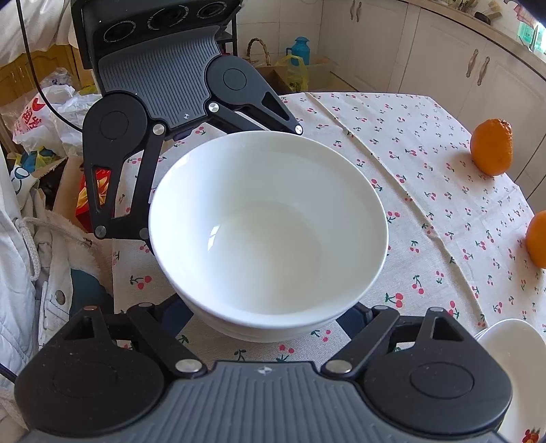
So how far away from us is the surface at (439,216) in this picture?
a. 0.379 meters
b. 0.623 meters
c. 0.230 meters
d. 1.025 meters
c
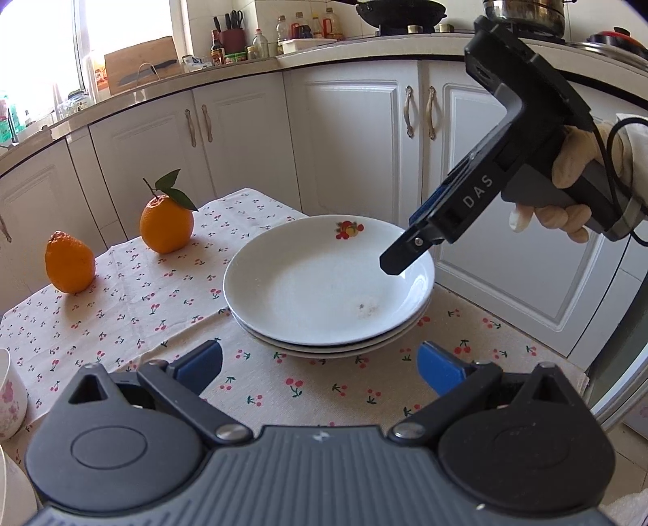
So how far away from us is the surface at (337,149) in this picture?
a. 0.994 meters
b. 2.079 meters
a
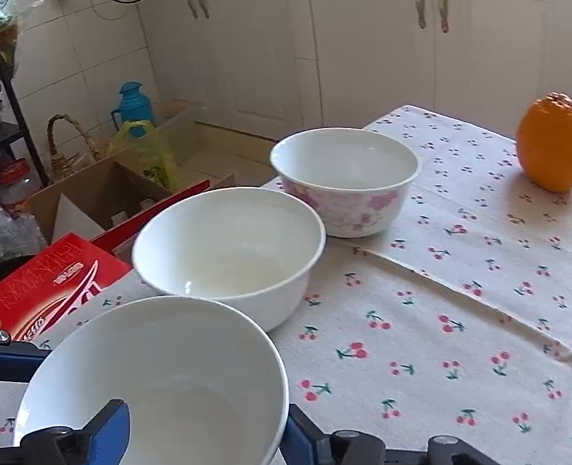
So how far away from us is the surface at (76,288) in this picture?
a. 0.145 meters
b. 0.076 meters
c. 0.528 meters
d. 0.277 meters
c
